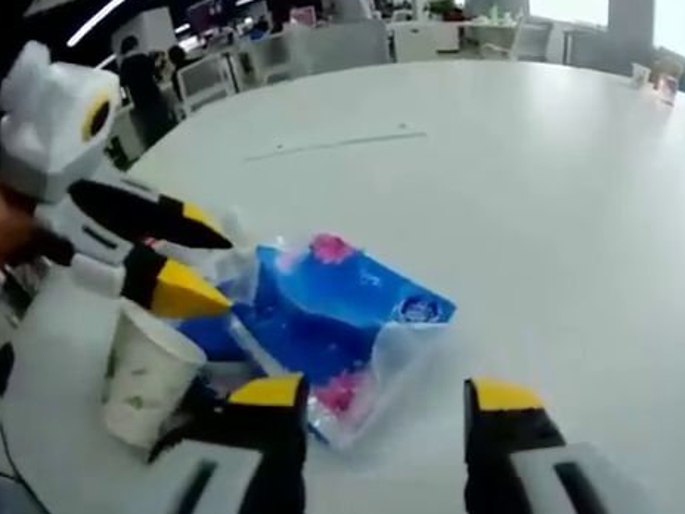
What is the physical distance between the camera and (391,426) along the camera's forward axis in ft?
0.533

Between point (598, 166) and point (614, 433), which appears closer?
point (614, 433)

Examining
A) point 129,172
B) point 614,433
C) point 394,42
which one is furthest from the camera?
point 394,42

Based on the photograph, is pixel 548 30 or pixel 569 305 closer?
pixel 569 305

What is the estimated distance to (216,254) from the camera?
0.306 meters

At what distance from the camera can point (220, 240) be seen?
223 millimetres

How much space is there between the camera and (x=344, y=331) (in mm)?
155

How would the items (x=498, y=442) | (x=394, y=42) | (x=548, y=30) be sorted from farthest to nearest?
(x=394, y=42) > (x=548, y=30) > (x=498, y=442)

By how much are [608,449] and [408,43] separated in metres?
3.143

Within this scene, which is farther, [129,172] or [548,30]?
[548,30]

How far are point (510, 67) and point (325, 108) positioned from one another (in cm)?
57.8

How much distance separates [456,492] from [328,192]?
12.27 inches

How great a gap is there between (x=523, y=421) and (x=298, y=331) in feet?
0.465

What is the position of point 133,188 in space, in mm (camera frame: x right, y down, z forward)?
(-152, -46, 182)

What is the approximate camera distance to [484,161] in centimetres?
33.4

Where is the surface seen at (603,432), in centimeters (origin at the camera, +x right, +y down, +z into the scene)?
(15.2, 11.1, 11.4)

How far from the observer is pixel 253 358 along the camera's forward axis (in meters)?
0.193

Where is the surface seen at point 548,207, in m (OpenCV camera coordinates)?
(0.204, -0.049, 0.257)

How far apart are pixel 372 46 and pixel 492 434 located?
134.9 cm

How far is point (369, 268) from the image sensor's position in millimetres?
213

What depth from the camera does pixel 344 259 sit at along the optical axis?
22.7 centimetres

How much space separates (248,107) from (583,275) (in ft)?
2.749

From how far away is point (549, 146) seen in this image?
13.22 inches
